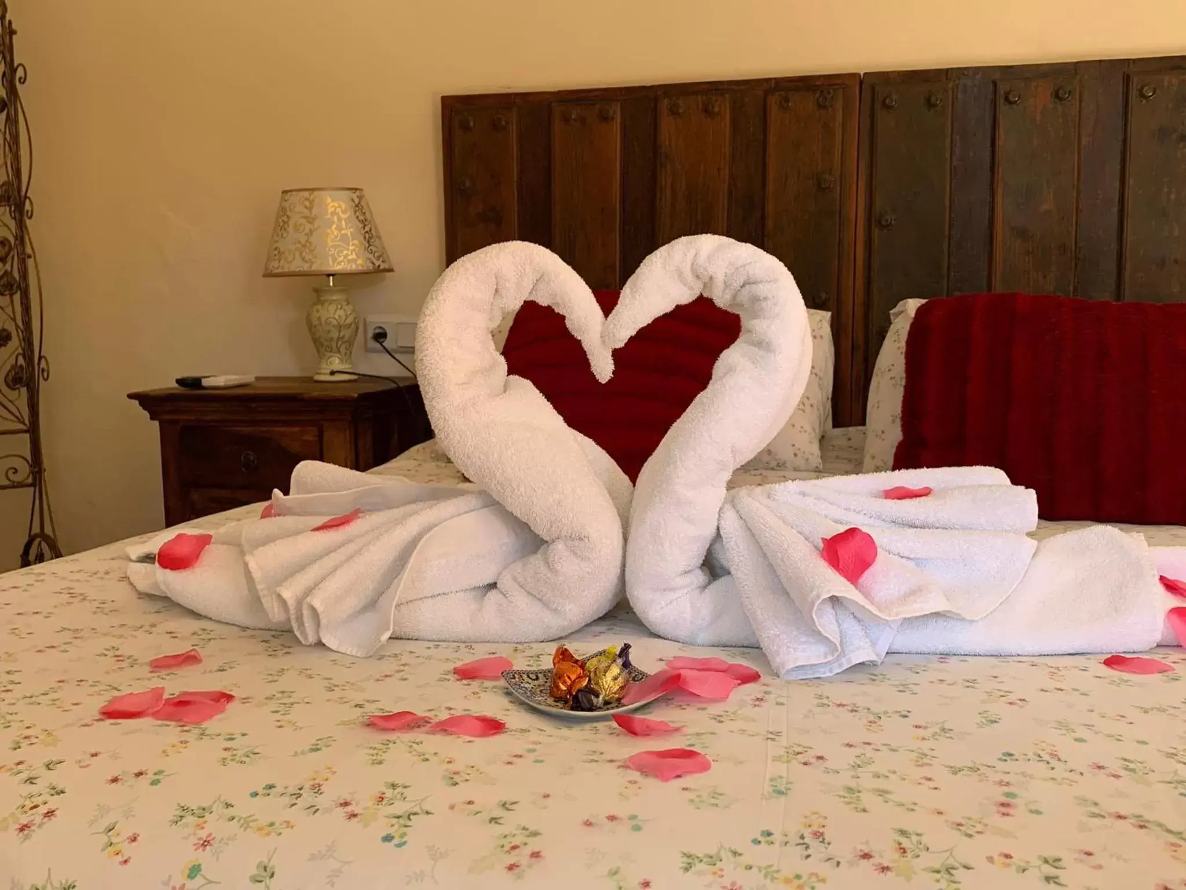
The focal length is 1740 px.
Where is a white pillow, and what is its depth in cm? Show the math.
Position in the image: (888, 390)
Edges: (874, 471), (904, 301)
Size in the image = √((904 - 874)² + (471 - 301)²) = 173 px
Actual size ≈ 25.5 cm
Depth = focal length × actual size / size in the image = 1740 × 25.5 / 173 = 256.5 cm
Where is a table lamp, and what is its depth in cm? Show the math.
Position in the image: (330, 255)
Edges: (320, 189), (339, 379)
Size in the image = √((339 - 320)² + (379 - 189)²) = 191 px
Actual size ≈ 32.9 cm
Depth = focal length × actual size / size in the image = 1740 × 32.9 / 191 = 299.7 cm
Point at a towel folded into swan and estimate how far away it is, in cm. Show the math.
Position in the image: (789, 526)
Edges: (608, 340), (1154, 645)
Size in the image = √((1154 - 608)² + (645 - 340)²) = 625 px
Actual size ≈ 64.2 cm
Depth = focal length × actual size / size in the image = 1740 × 64.2 / 625 = 178.7 cm
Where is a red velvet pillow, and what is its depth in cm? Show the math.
Position in the image: (636, 372)
Edges: (510, 372), (712, 369)
Size in the image = √((712 - 510)² + (372 - 369)²) = 202 px
Actual size ≈ 29.7 cm
Depth = focal length × actual size / size in the image = 1740 × 29.7 / 202 = 255.8 cm
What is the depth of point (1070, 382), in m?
2.30
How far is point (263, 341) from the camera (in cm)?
329.3
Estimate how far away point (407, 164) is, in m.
3.15
